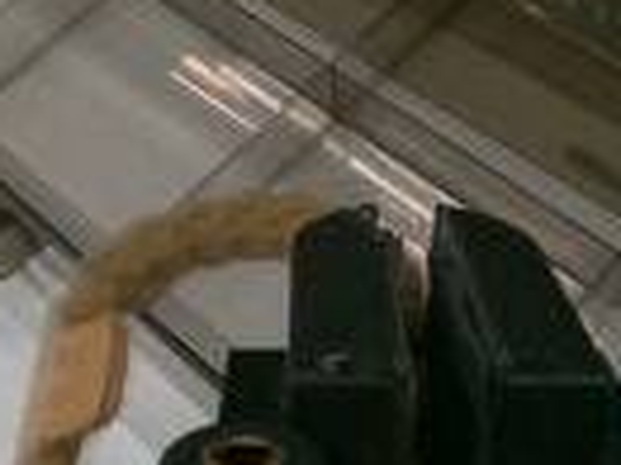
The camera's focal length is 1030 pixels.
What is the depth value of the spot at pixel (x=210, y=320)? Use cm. Somewhere near 20.5cm.
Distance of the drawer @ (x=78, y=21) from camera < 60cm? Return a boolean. True
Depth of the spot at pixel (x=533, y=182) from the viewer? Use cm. Roughly 21.3cm.
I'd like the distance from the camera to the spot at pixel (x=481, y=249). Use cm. 9.2cm or so.
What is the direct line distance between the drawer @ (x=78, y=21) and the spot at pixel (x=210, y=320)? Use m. They're about 0.094m apart.
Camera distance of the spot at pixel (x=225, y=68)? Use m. It's about 0.240m away.
